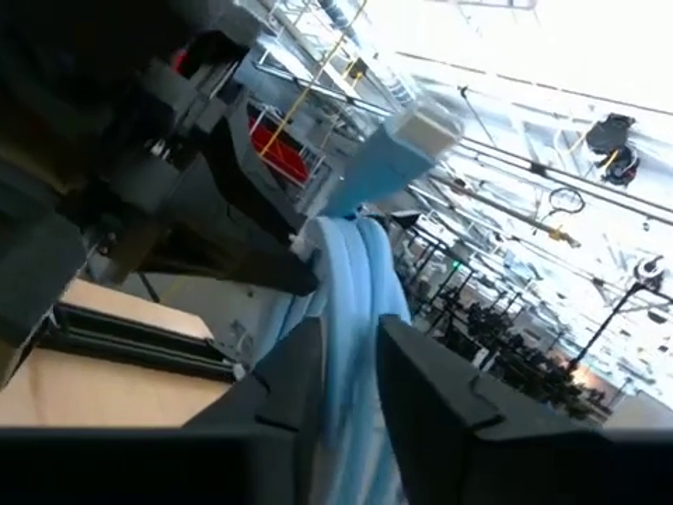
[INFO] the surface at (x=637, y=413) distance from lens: 266.1 cm
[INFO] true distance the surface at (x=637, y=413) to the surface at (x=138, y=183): 320.9 cm
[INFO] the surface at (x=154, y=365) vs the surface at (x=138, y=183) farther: the surface at (x=154, y=365)
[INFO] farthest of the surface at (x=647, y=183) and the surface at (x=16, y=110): the surface at (x=647, y=183)
